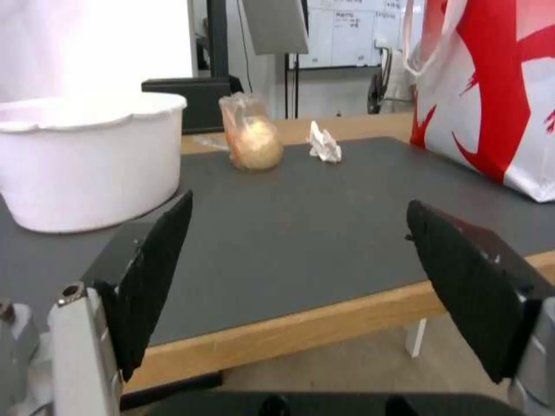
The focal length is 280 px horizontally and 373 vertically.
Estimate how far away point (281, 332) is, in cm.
20.5
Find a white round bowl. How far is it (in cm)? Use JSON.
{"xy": [87, 164], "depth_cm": 27.0}
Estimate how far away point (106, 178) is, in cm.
28.4
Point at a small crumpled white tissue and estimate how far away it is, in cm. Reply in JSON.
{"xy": [325, 145], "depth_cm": 47.1}
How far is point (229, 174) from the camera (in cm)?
44.1
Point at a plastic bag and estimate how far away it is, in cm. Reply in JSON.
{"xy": [250, 138], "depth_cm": 43.6}
